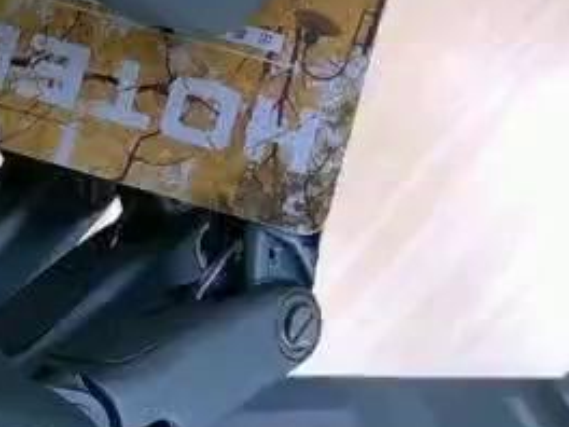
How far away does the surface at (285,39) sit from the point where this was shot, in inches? The range from the camera to the surface at (285,39) is 4.7 inches.
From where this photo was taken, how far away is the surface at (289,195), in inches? The surface at (289,195) lies at roughly 4.7 inches from the camera.
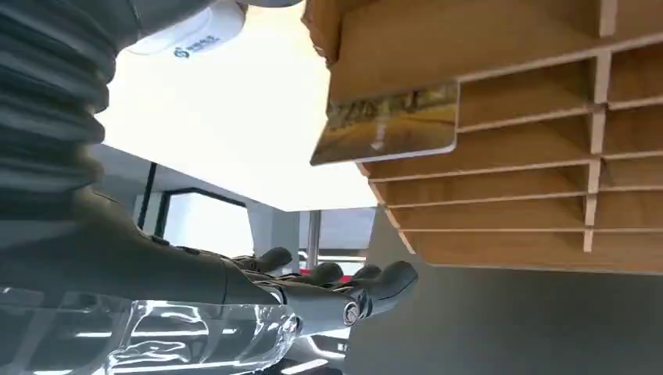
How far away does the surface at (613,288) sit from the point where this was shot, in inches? The range from the camera to the surface at (613,288) is 10.3 inches.
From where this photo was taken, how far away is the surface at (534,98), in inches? The surface at (534,98) lies at roughly 5.3 inches from the camera.
